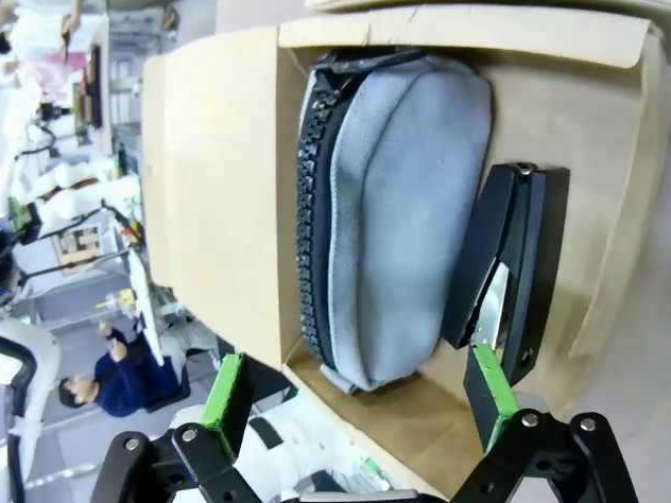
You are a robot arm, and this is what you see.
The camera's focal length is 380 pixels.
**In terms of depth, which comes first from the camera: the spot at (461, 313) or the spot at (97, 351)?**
The spot at (461, 313)

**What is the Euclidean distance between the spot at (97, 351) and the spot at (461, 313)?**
443.7 centimetres

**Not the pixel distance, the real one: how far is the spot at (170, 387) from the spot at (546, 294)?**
240.5 centimetres

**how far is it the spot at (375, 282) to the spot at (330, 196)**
5.5 centimetres

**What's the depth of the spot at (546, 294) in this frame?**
18.4 centimetres

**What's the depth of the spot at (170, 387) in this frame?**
214.4 centimetres

